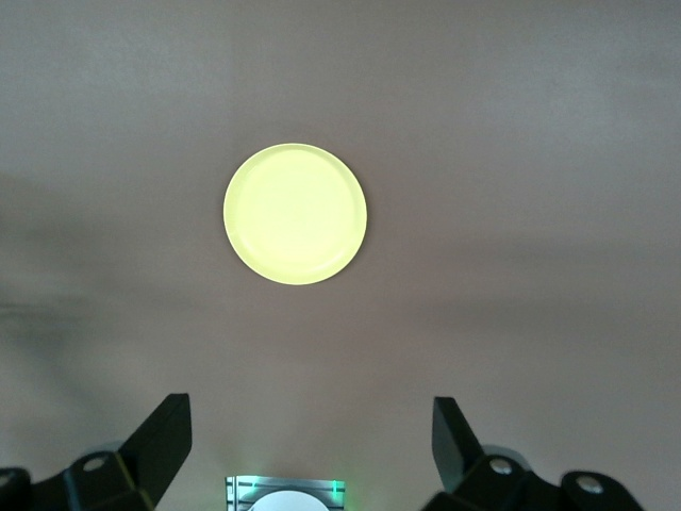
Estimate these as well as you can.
Does the camera see pixel (592, 484) at a greater distance than pixel (644, 22)?
=> No.
Say the depth of pixel (582, 223). Roughly is fine. Tell me briefly.
=> Approximately 55 cm.
Please give distance of the yellow plate at (296, 213) from pixel (462, 82). Roughly is fine. Tell me briefly.
=> Roughly 26 cm.
How far is the yellow plate at (296, 213) from where the picture was taken? Roughly is fine. Tell me briefly.
=> Approximately 54 cm.
Pixel (472, 171) closer than 30 cm to the lens?
=> No.
How far is pixel (655, 295) from me, looking through this camera? Roughly is fine. Answer in a sentence.
=> That's 57 cm.
Estimate the real-world distance between pixel (592, 484) and pixel (644, 22). Roughly is fine. Tell me briefly.
=> About 59 cm.
